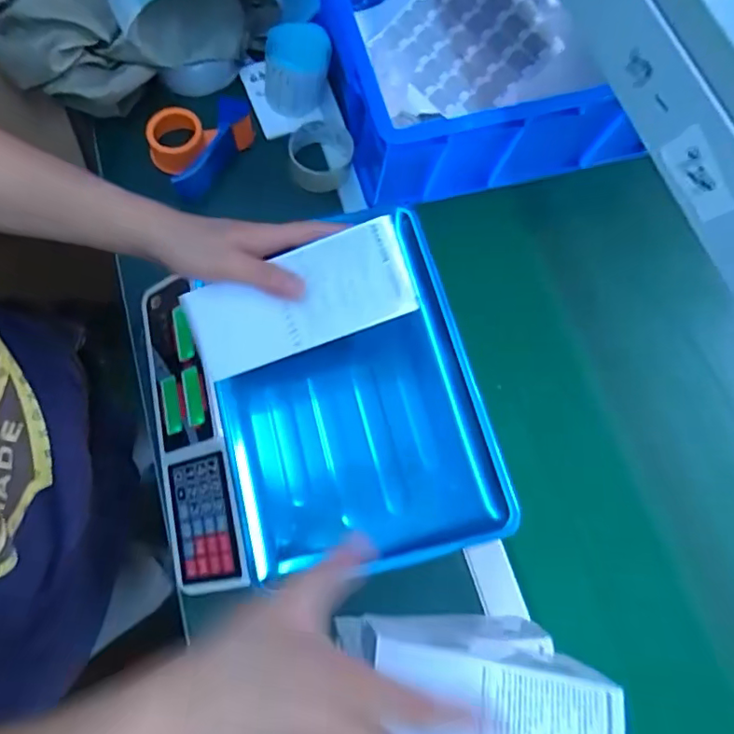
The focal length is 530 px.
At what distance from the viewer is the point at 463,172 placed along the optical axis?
65.3 centimetres

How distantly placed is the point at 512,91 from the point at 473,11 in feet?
0.38

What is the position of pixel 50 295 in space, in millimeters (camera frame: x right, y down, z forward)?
(-403, -93, 626)

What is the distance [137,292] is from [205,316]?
26.3 centimetres

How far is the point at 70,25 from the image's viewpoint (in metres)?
0.55

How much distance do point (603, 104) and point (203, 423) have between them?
54.5 cm

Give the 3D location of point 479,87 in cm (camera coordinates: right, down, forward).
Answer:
(14.9, -38.0, 69.9)

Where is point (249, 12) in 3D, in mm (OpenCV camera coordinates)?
(-183, -555, 751)

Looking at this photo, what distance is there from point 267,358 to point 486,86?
53.6 centimetres

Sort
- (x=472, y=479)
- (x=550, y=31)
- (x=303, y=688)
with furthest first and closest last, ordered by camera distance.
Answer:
(x=550, y=31) → (x=472, y=479) → (x=303, y=688)

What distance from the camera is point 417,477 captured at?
547 mm

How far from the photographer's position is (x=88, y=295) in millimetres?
630

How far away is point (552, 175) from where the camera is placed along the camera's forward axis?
742 mm

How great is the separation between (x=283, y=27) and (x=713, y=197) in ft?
2.00

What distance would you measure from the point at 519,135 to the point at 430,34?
0.23 m

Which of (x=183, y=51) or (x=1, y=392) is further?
(x=183, y=51)

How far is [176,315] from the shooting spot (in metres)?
0.56

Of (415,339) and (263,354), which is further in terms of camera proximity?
(415,339)

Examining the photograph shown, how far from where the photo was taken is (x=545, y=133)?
24.70 inches

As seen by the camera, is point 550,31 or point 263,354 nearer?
point 263,354

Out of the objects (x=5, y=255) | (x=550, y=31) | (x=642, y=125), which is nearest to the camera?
(x=642, y=125)

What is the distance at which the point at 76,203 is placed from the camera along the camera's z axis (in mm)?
360

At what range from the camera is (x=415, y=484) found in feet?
1.79
